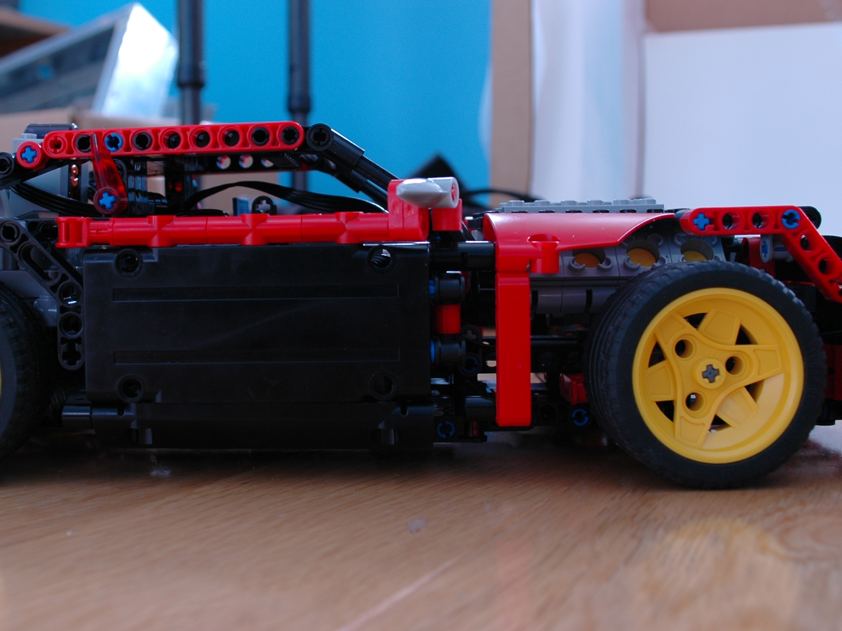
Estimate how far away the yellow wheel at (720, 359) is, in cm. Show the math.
Opposite edges: (585, 373), (826, 373)
Physical size ≈ 6.2 cm
Size in pixels = 826 − 585 = 241 px
Focal length ≈ 1010 px
Depth = focal length × physical size ÷ size in pixels = 1010 × 6.2 ÷ 241 = 26.0 cm
